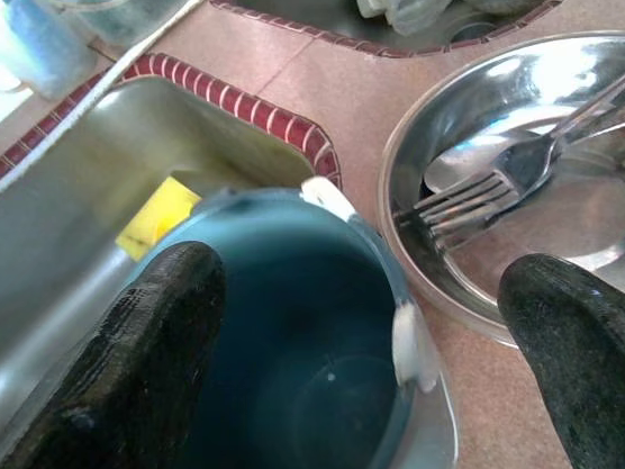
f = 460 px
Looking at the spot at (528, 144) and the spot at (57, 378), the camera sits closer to the spot at (57, 378).
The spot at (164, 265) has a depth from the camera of 0.086 meters.
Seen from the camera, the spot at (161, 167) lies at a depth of 0.491 meters.
